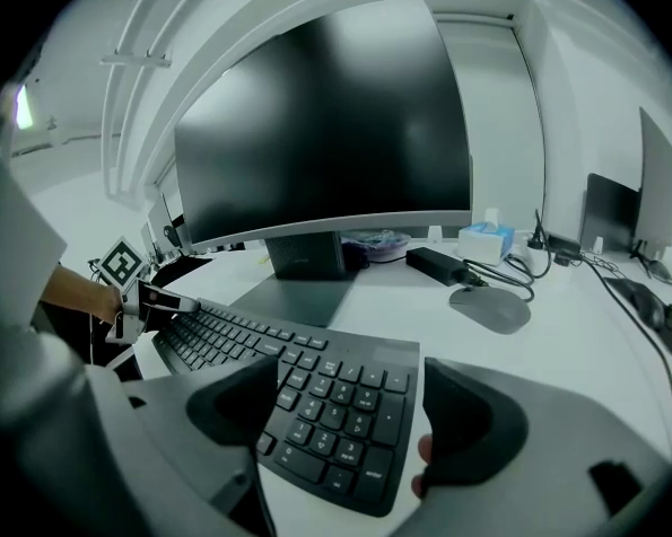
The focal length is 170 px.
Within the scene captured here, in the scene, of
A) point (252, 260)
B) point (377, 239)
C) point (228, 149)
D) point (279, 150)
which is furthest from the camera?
point (252, 260)

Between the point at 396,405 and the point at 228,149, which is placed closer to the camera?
the point at 396,405

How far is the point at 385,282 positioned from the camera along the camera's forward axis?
0.999 feet

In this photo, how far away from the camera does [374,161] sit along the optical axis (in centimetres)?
16.5

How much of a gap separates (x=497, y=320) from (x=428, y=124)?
235 millimetres

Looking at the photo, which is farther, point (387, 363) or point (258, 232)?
point (258, 232)

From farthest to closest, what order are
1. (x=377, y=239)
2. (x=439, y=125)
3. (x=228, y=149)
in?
(x=377, y=239), (x=228, y=149), (x=439, y=125)

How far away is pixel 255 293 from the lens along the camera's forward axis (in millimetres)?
328

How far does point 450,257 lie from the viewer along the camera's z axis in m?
0.29

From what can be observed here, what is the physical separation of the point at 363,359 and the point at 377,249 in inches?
9.77

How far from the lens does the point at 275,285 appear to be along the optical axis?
345 mm

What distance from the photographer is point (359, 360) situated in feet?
0.46

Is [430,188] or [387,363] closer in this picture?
[387,363]

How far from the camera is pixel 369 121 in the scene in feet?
0.49

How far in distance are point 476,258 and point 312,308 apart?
0.35m

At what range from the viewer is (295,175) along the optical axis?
203mm

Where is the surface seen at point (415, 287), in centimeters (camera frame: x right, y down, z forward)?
(13.5, 3.2, 27.4)

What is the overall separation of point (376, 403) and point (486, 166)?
30.04 inches

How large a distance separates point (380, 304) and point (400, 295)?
0.04 meters

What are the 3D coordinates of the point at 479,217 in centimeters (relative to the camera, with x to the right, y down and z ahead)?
(52.8, -19.7, 50.3)

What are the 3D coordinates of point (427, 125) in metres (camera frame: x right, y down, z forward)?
(0.090, -0.146, 0.131)

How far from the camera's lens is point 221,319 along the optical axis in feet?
0.77

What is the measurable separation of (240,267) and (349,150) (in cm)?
53.7
